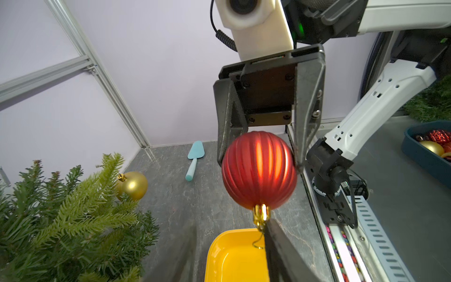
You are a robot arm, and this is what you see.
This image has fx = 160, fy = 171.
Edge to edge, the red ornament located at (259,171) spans 1.8 inches.
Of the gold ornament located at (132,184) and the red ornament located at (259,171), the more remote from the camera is the gold ornament.
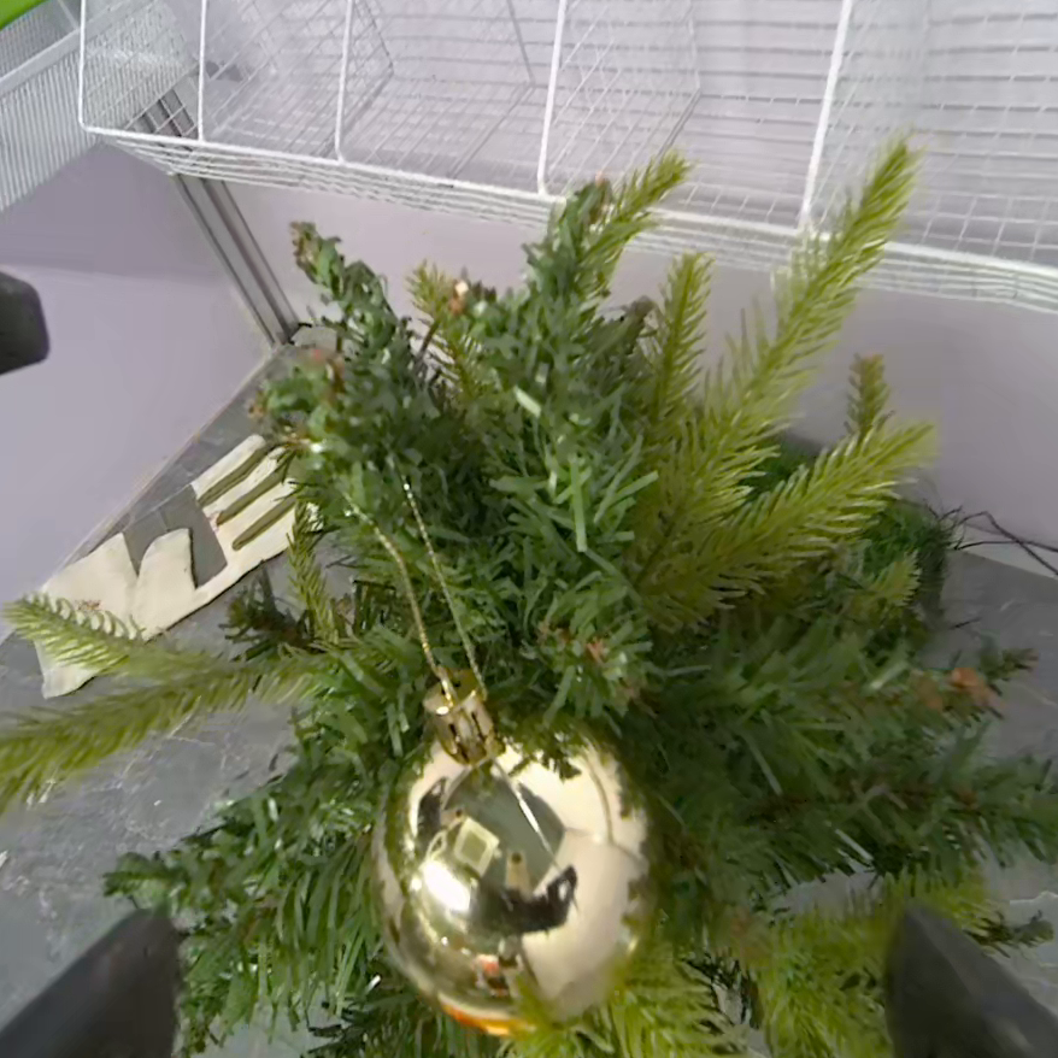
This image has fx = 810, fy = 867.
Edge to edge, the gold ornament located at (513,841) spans 2.0 inches.
